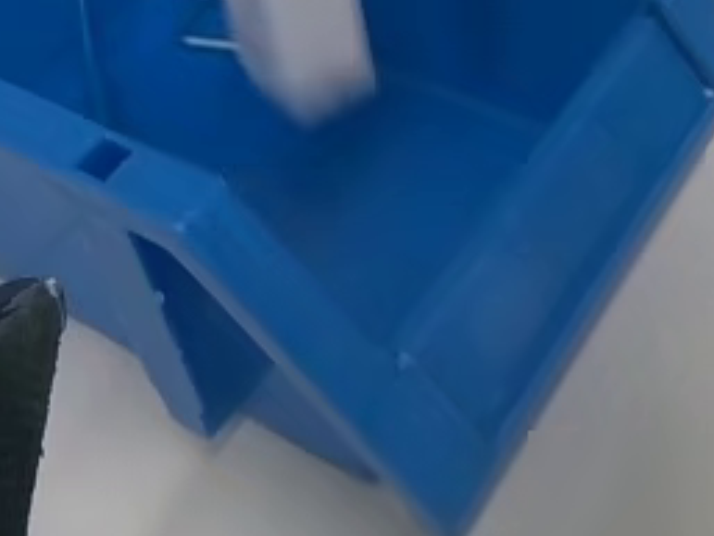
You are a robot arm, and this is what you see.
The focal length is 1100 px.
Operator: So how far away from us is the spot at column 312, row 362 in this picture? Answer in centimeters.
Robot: Somewhere near 14.9 centimetres.
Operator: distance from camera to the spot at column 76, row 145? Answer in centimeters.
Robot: 15.4 centimetres or so.
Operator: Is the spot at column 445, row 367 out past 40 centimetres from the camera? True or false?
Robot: False
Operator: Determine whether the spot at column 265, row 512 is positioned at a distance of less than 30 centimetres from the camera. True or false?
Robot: True
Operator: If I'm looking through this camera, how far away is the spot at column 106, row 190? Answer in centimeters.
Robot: Roughly 14.6 centimetres.
